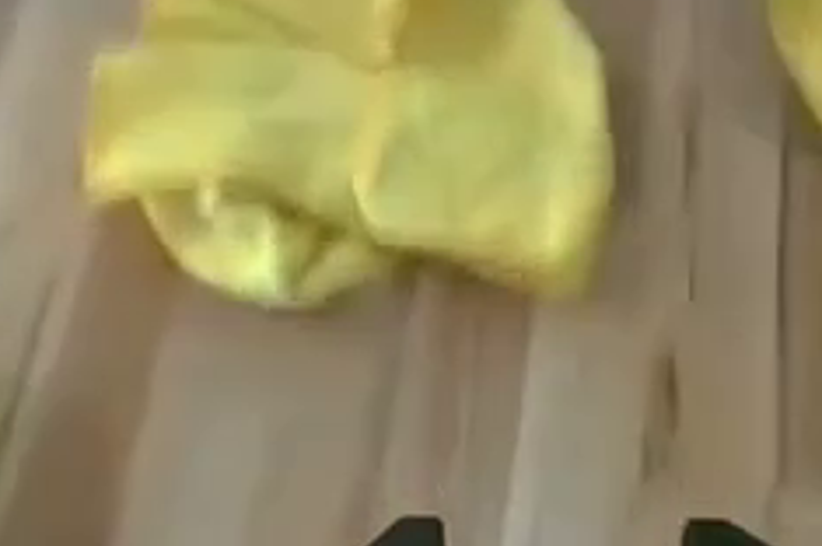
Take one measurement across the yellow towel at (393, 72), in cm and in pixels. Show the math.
Real size ≈ 19.0 cm
Edges: (91, 88), (597, 62)
Size in pixels = √((597 − 91)² + (88 − 62)²) = 507 px
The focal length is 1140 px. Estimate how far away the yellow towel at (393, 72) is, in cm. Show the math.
Distance = focal length × real size / size in pixels = 1140 × 19.0 / 507 = 42.7 cm
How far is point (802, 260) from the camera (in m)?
0.434
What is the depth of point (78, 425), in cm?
40.0
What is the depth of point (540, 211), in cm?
41.4
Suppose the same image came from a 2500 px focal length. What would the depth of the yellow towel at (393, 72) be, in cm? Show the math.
Distance = focal length × real size / size in pixels = 2500 × 19.0 / 507 = 93.7 cm
